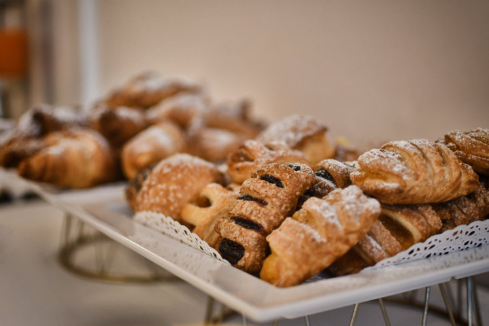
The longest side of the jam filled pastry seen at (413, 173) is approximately 10.0 cm.
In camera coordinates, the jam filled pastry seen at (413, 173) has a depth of 52.4 cm.
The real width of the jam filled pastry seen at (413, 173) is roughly 5.2 cm.
